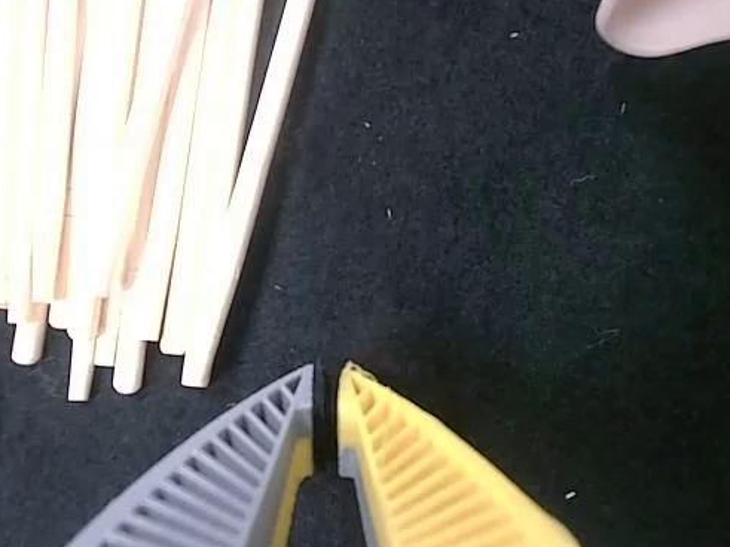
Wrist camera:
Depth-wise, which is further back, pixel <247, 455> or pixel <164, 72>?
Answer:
Pixel <164, 72>.
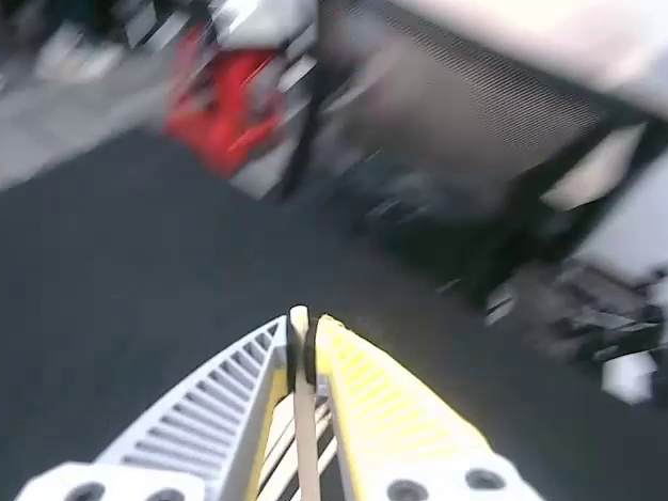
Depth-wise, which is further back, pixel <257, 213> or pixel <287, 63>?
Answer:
Pixel <287, 63>.
